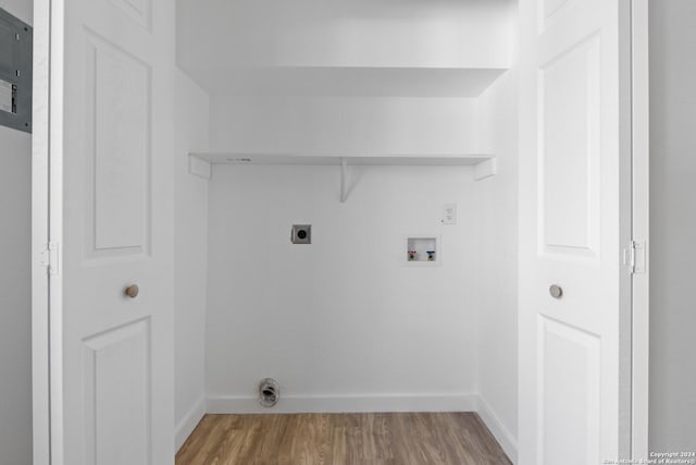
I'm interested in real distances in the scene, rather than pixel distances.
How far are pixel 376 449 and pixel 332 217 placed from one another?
1213 millimetres

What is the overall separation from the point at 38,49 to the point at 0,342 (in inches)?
31.1

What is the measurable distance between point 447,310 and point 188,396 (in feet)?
4.80

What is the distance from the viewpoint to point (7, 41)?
118 centimetres

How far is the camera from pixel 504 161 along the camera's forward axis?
208cm

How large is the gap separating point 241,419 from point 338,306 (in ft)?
2.64

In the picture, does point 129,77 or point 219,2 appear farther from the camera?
point 219,2

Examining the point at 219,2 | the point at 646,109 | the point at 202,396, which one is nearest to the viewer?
the point at 646,109

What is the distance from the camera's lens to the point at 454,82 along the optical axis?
2193mm

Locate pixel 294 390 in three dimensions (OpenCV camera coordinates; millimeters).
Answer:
(-307, 898, 2471)

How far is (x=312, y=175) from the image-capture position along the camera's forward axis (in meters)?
2.48

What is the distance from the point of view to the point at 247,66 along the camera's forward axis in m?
1.99

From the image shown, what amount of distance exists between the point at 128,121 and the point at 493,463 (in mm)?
2004

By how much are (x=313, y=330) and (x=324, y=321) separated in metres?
0.08

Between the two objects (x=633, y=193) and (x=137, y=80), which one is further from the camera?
(x=137, y=80)

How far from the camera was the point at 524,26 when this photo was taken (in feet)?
4.52

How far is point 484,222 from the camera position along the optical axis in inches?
94.2

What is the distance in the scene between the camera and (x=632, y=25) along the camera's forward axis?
0.91m

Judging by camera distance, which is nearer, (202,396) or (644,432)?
(644,432)

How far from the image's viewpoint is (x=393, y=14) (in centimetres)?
199

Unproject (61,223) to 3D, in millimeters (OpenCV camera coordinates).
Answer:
(-652, -20, 988)

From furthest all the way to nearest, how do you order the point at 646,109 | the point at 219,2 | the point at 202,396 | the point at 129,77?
the point at 202,396, the point at 219,2, the point at 129,77, the point at 646,109

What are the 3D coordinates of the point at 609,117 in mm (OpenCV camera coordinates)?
(574, -253, 953)
